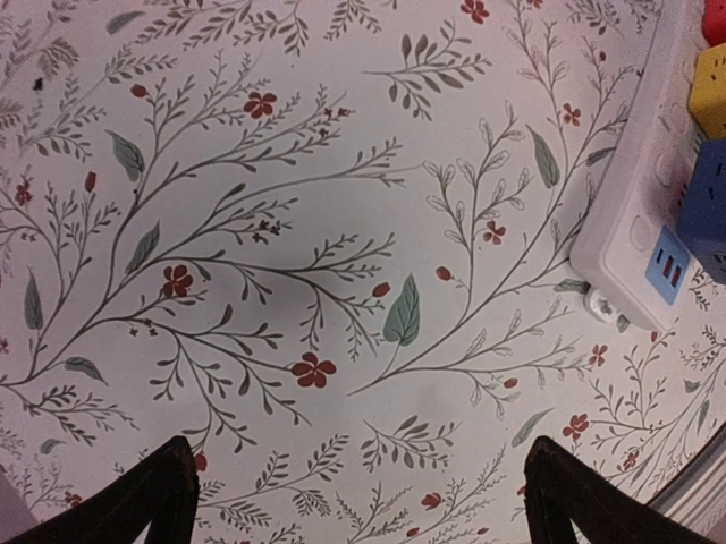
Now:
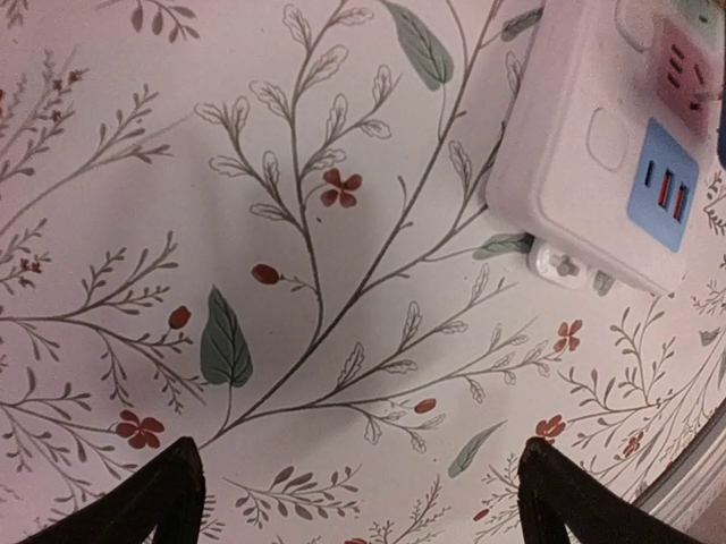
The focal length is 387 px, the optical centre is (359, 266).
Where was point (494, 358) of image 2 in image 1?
[554, 358]
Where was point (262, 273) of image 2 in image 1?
[442, 272]
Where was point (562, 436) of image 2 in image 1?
[585, 433]
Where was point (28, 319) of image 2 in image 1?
[249, 266]
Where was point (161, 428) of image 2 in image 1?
[333, 371]
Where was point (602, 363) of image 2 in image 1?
[616, 381]
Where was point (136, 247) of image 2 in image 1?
[366, 236]
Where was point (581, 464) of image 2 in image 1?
[594, 463]
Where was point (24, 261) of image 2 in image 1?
[265, 222]
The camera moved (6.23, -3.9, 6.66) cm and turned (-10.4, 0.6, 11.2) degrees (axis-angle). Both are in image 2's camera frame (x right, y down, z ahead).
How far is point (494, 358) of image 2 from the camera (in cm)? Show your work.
Same point in image 1: (554, 358)
Lens distortion: too large to triangulate
Depth ≈ 13.0 cm
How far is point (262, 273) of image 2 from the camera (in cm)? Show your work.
Same point in image 1: (442, 272)
Lens distortion: small
Corrected for the turn = (442, 272) rotated by (10.4, -0.6, -11.2) degrees = (432, 185)
Shift in x = 432 - 262 = 170 px
Pixels from centre = 432 - 359 = 73 px
Depth = (focal length * move right - pixels from centre * move ahead) / shift = (387 * 6.23 - 73 * 6.66) / 170 = (2411.01 - 486.18) / 170 = 1924.83 / 170 = 11.3 cm
